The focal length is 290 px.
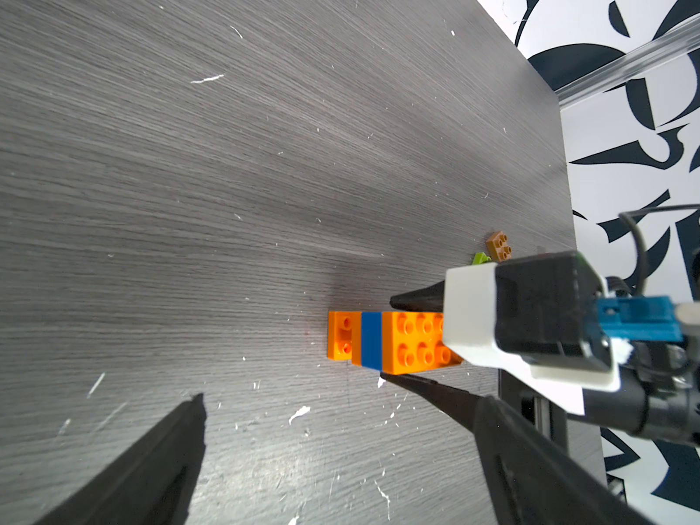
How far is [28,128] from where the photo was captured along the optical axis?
0.129m

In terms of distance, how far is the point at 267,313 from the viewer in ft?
0.631

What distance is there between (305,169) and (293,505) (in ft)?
0.706

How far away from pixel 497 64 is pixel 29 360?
640 mm

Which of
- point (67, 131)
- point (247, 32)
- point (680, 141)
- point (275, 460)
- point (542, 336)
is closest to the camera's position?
point (542, 336)

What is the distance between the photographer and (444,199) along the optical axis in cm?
34.0

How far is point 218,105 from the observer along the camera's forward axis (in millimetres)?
188

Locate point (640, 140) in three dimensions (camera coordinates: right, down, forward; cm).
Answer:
(58.7, -23.3, 62.5)

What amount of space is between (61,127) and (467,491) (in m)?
0.408

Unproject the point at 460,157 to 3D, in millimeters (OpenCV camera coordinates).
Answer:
(138, -124, 375)

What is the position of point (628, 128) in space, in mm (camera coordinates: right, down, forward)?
(578, -262, 639)

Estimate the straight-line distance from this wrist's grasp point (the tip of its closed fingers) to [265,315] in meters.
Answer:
0.108

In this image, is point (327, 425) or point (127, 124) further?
point (327, 425)

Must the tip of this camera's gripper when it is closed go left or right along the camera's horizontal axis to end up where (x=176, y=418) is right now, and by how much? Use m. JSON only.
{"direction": "left", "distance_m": 0.044}

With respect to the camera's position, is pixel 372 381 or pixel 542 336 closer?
pixel 542 336

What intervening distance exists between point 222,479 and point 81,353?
0.098 meters

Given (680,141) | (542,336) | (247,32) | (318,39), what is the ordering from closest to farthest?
(542,336) → (247,32) → (318,39) → (680,141)

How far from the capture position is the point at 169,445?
7.7cm

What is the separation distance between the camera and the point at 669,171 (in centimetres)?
59.0

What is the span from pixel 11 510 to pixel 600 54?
98.3cm

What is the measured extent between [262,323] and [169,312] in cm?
5.5

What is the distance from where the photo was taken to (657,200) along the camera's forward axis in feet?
1.958

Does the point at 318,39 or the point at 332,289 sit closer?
the point at 332,289

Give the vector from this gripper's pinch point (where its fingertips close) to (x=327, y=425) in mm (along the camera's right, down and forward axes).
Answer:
(-11, 60, 113)

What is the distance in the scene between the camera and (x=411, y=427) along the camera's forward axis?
0.262 meters

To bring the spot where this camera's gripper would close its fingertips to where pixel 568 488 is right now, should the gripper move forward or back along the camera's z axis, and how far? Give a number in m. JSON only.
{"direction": "back", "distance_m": 0.032}

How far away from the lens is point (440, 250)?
12.70 inches
